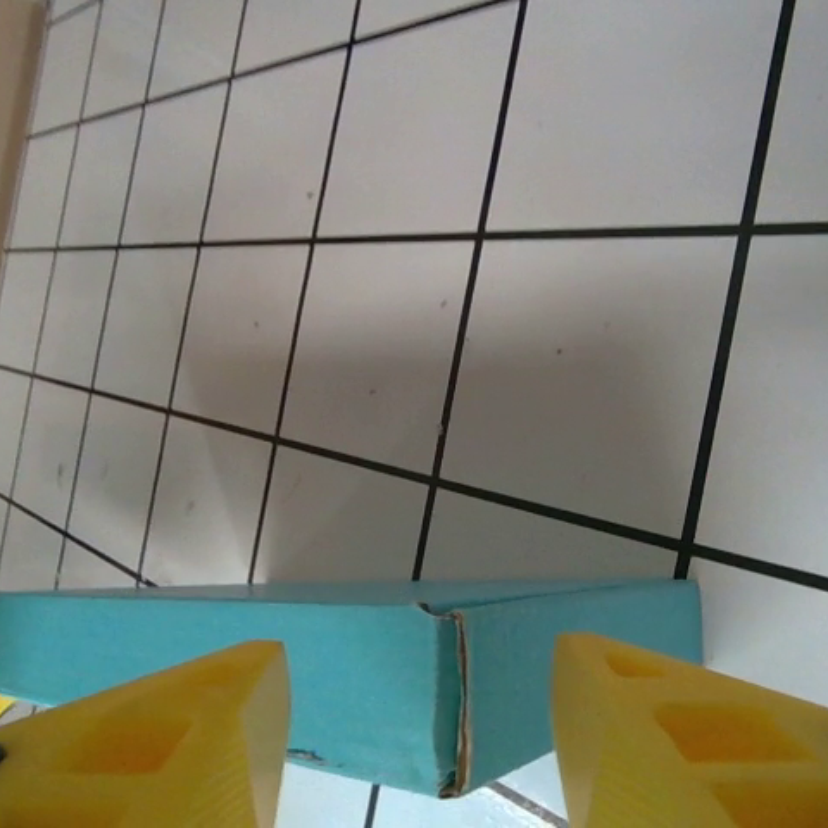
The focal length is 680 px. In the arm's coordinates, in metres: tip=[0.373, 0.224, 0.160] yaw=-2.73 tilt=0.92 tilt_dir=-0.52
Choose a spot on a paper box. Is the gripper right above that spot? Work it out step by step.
Paper box: at (420, 680)
Spot straight below the gripper: (713, 616)
Offset right in the picture ≈ -0.016 m
Offset up in the picture ≈ -0.005 m
Picture right, in the arm's axes = (cos(yaw), sin(yaw)) = (cos(-2.73), sin(-2.73)) = (-0.916, -0.400)
Picture up, in the arm's axes = (-sin(yaw), cos(yaw)) = (0.400, -0.916)
Move = offset right × picture right + offset up × picture up = -0.016 × (-0.916, -0.400) + (-0.005) × (0.400, -0.916) = (0.013, 0.011) m
New position = tip + move = (0.373, 0.224) + (0.013, 0.011) = (0.386, 0.235) m
Distance to move = √(0.013² + 0.011²) = 0.017 m
Lined up (within 0.02 m)? 0.017 < 0.02, so yes
